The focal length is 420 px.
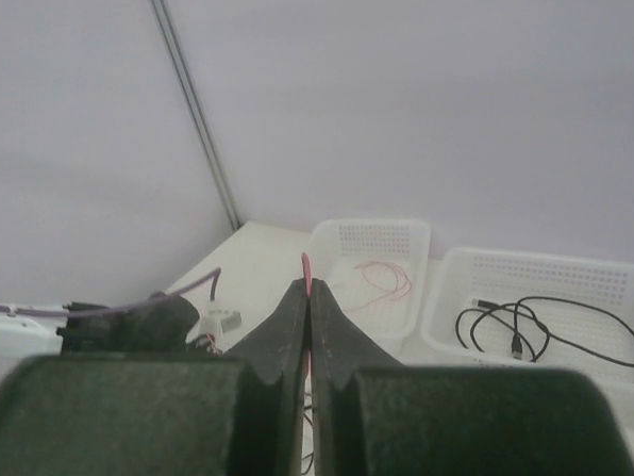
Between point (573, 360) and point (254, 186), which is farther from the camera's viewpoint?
point (254, 186)

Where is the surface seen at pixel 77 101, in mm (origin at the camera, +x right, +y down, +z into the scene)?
(-509, -289, 866)

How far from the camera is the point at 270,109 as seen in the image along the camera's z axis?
3.223ft

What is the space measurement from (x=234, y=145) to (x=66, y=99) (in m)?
0.41

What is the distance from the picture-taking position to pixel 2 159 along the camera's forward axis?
2.527 ft

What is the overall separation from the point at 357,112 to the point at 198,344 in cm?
55.1

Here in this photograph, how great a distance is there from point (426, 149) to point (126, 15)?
0.72 meters

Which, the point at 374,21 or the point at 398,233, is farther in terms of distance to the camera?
the point at 398,233

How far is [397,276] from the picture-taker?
3.062 ft

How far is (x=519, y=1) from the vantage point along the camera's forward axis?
2.015 feet

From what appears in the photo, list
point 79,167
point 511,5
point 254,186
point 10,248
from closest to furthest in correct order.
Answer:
point 511,5 → point 10,248 → point 79,167 → point 254,186

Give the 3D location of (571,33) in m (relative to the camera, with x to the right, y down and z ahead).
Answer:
(0.368, -0.295, 0.603)

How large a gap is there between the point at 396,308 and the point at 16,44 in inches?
34.81

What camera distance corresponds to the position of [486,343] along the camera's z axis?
74.3 centimetres

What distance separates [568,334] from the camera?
2.362 feet

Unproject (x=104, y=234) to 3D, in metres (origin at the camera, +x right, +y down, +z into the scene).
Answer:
(-0.503, -0.008, 0.970)

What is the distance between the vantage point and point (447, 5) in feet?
2.19

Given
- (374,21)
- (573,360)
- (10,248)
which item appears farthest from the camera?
(10,248)

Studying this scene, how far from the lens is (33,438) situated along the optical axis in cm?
3.0

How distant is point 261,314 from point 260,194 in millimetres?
391

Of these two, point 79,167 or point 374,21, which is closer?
point 374,21

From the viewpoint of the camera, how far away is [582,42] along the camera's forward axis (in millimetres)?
603

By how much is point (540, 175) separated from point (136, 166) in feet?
2.90
